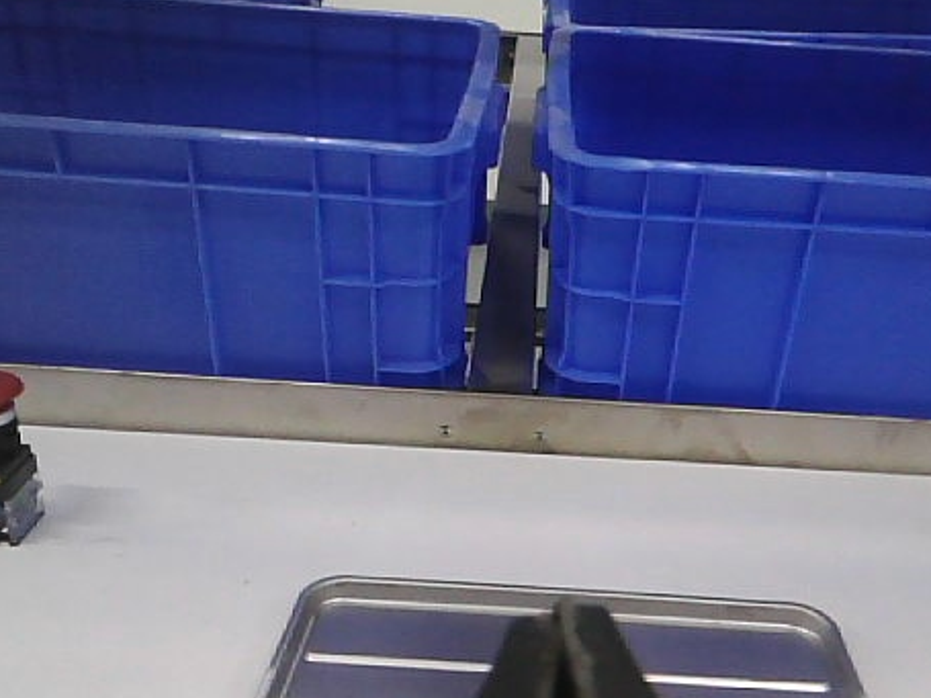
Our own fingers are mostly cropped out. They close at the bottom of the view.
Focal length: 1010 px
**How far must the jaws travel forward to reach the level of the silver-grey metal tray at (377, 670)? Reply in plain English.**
The fingertips would come level with the silver-grey metal tray after a forward move of 24.9 cm.

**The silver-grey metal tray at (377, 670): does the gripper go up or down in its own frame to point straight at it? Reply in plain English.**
To aim directly at the silver-grey metal tray at (377, 670), the end effector must shift, in its own frame, down.

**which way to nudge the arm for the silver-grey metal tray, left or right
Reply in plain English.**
To center on the silver-grey metal tray, the arm must translate left.

